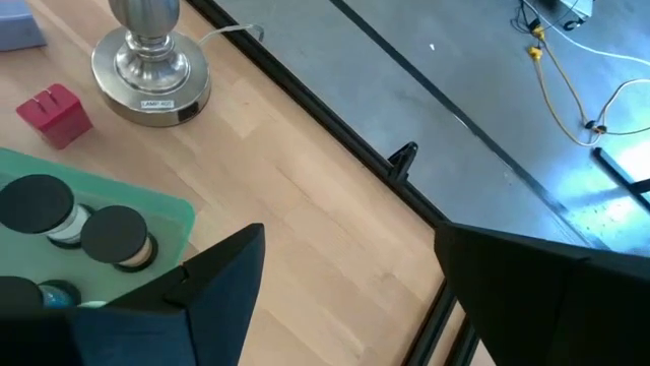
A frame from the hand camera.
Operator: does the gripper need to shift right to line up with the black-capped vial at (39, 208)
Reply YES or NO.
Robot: NO
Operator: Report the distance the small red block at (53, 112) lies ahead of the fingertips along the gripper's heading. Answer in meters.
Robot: 0.224 meters
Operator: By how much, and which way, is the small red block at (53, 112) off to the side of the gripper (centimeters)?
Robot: 27.4 centimeters left
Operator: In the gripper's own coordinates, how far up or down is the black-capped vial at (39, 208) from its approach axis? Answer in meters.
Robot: 0.051 meters down
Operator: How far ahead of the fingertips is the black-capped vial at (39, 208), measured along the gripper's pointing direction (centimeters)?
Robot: 13.0 centimeters
